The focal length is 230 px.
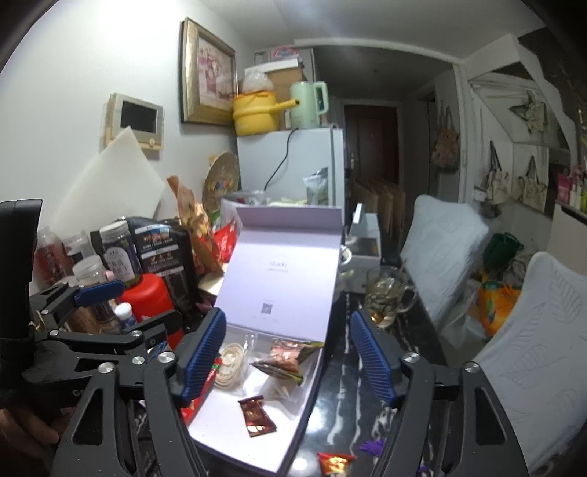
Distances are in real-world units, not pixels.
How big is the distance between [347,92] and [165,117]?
123.37 inches

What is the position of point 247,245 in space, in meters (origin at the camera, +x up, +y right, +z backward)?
(0.011, -0.089, -0.476)

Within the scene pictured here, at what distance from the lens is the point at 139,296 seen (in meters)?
0.327

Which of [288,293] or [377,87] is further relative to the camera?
[377,87]

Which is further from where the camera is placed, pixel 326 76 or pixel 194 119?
pixel 326 76

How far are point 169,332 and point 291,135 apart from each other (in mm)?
995

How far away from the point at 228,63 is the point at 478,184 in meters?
1.968

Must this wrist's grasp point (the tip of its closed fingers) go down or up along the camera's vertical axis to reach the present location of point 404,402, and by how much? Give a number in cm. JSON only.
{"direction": "down", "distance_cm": 2.0}

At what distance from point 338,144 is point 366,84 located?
2.228 meters

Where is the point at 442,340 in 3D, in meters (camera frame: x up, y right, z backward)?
(-0.591, 1.011, -1.153)

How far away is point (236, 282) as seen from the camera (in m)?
0.436

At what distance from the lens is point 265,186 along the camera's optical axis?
106.4 cm

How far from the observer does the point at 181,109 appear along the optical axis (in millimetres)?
661

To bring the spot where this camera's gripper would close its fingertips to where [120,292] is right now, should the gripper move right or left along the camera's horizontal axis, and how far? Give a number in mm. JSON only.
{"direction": "left", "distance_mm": 171}

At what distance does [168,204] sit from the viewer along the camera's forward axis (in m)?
0.677

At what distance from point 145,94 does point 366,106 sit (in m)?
3.605

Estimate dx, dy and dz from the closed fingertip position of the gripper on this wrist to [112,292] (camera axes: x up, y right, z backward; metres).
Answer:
(-0.005, -0.174, -0.040)

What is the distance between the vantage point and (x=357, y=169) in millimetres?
3517

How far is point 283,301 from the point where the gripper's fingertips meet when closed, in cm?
26.8

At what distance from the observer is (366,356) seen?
0.344 ft

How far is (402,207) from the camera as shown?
1063 millimetres

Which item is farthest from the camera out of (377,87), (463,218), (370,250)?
(377,87)

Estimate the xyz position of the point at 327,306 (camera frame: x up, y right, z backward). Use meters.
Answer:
(-0.094, 0.065, -0.369)

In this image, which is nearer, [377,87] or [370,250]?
[370,250]

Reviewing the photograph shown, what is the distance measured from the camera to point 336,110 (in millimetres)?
3092

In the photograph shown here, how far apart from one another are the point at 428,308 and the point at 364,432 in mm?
479

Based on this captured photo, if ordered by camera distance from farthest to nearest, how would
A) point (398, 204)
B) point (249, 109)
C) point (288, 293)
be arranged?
point (398, 204)
point (249, 109)
point (288, 293)
